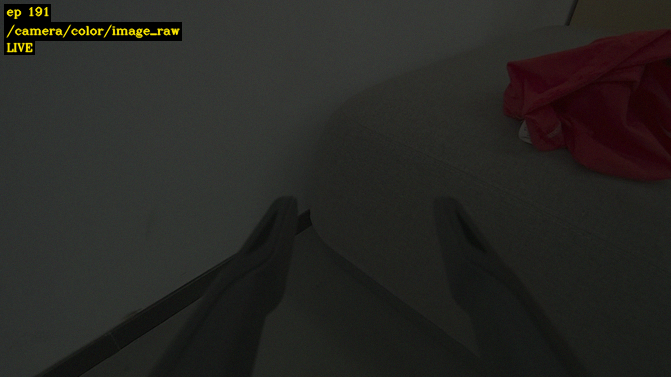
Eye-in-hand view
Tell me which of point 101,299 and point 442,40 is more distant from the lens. point 442,40
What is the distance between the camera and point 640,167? about 11.6 inches
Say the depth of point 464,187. about 13.9 inches
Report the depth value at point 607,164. about 11.9 inches
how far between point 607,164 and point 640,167 about 1.2 inches
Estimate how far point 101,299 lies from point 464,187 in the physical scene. about 19.1 inches
